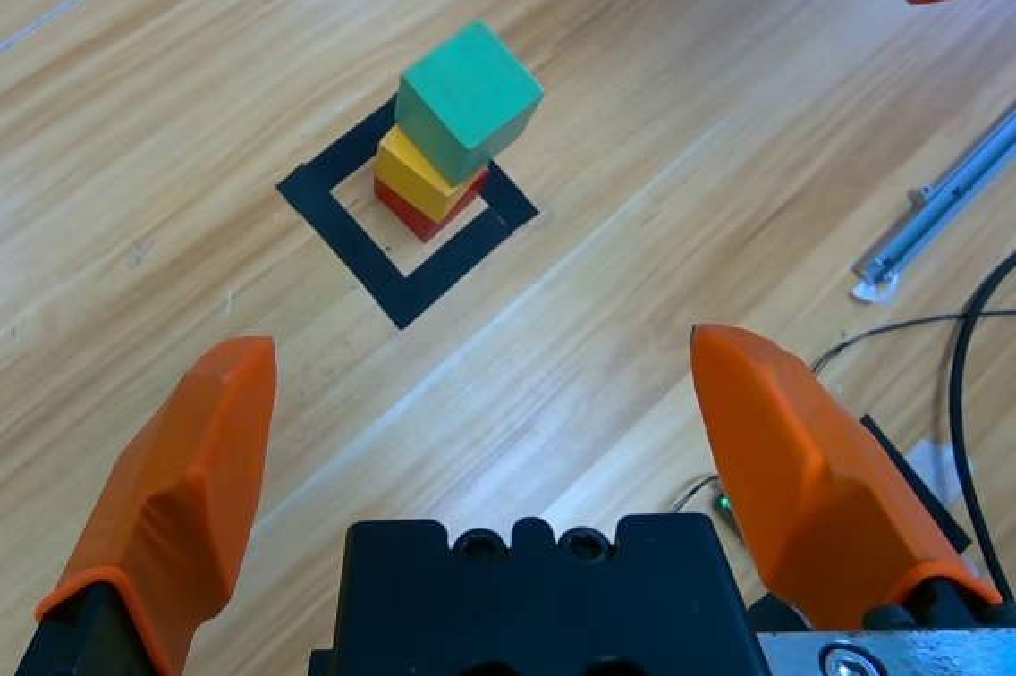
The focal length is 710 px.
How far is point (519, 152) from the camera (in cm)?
39.5
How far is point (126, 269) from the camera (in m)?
0.360
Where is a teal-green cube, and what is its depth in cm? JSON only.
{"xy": [469, 97], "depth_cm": 26.8}
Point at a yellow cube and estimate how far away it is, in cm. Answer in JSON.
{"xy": [405, 170], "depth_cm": 30.9}
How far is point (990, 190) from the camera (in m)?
0.422
